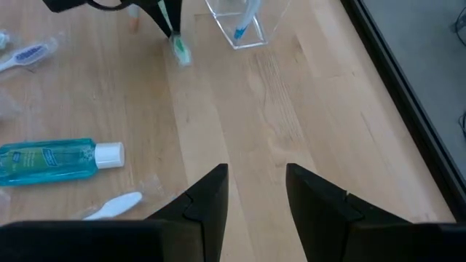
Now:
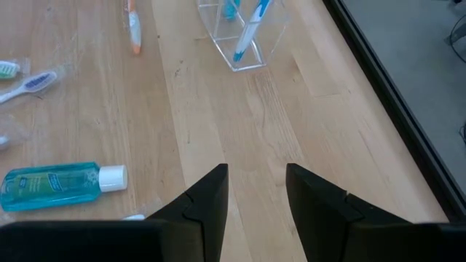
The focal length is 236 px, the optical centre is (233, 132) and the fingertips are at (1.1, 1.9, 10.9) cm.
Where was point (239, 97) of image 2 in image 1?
[239, 76]
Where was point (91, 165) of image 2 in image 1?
[87, 141]
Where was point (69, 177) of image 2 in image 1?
[64, 152]
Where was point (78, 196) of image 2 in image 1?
[74, 172]
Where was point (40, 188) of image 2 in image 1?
[34, 163]
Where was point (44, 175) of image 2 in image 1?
[39, 150]
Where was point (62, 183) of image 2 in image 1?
[57, 159]
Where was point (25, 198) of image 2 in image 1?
[20, 173]
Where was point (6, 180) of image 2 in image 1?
[0, 154]
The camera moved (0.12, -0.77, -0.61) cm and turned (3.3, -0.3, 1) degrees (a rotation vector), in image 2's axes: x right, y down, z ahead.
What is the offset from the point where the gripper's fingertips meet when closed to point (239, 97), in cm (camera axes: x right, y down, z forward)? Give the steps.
Match in image 1: (239, 76)
Lens distortion: small
Without the rotation = (239, 76) rotated by (-3.3, 0.3, -1) degrees = (239, 90)
Shift in y = 90 - 97 = -7 px, too small to triangulate
Estimated depth: about 29.6 cm
Right of the camera = (x - centre x) * depth / focal length = (239 - 233) * 29.6 / 236 = 0.8 cm
Down from the camera = (y - centre y) * depth / focal length = (97 - 132) * 29.6 / 236 = -4.4 cm
From the fingertips = (right, down, depth) - fingertips = (0.8, -4.4, 29.6) - (1.1, 1.9, 10.9) = (-0.3, -6.3, 18.7) cm
Between the fingers? no
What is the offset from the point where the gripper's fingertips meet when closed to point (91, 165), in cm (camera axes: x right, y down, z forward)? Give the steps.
Match in image 1: (87, 141)
Lens distortion: small
Without the rotation = (87, 141) rotated by (-3.3, 0.3, -1) degrees = (88, 157)
Shift in y = 157 - 165 = -8 px, too small to triangulate
Estimated depth: about 21.3 cm
Right of the camera: about -13.0 cm
Down from the camera: about 3.0 cm
From the fingertips = (right, down, depth) - fingertips = (-13.0, 3.0, 21.3) - (1.1, 1.9, 10.9) = (-14.1, 1.1, 10.4) cm
Between the fingers? no
